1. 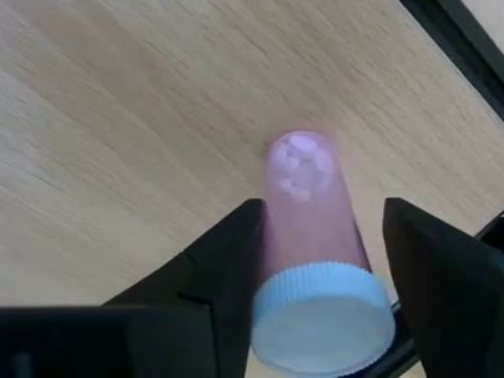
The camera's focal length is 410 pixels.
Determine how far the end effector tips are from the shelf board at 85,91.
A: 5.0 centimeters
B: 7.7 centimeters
B
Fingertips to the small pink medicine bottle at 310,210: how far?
1.4 centimeters
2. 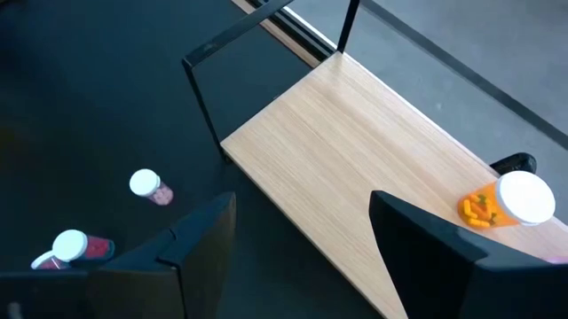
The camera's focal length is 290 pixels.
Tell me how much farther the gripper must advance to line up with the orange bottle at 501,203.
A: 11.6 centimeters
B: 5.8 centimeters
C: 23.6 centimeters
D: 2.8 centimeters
A
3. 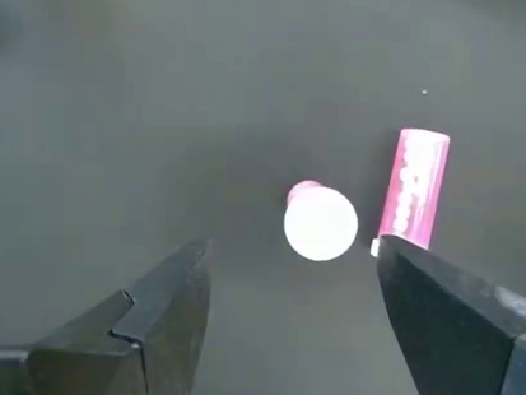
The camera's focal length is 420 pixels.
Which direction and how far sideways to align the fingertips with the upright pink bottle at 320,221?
0.9 centimeters right
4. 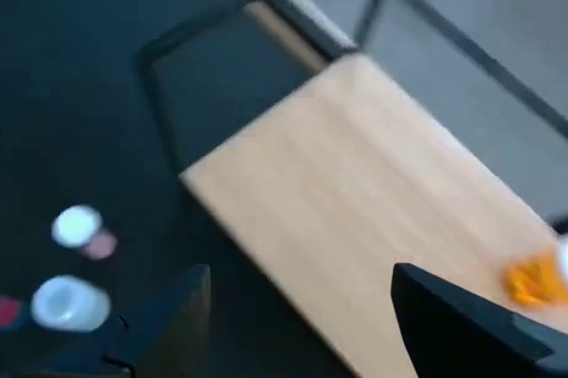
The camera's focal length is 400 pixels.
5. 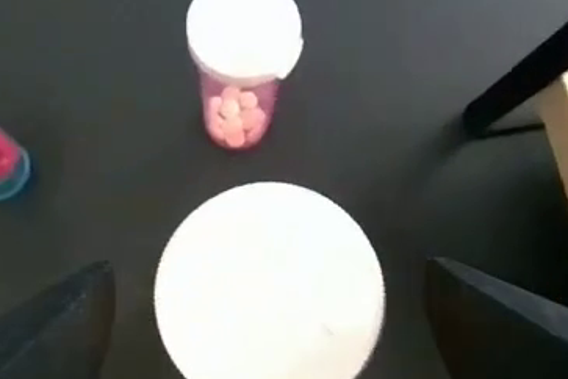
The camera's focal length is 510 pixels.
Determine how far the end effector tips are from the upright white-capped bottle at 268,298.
0.9 centimeters
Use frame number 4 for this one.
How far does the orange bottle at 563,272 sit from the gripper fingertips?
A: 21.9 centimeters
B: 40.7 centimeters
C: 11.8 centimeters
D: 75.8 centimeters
A
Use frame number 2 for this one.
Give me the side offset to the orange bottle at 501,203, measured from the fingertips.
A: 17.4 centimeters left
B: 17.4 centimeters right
B
